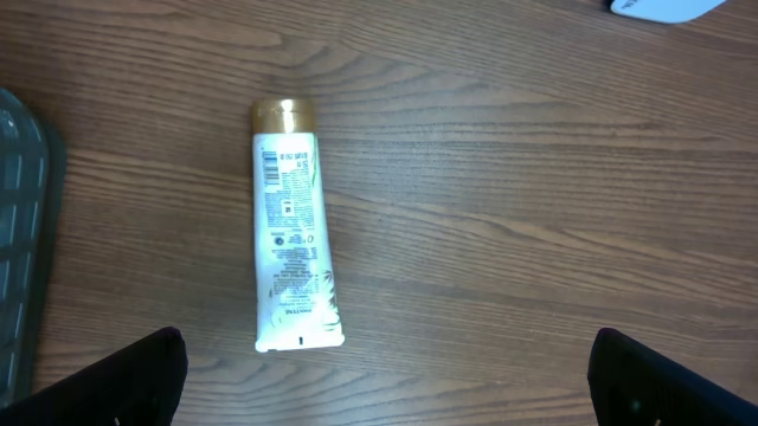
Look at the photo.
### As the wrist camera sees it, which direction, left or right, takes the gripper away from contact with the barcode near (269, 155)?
Right

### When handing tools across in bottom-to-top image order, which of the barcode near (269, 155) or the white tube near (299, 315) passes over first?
The white tube

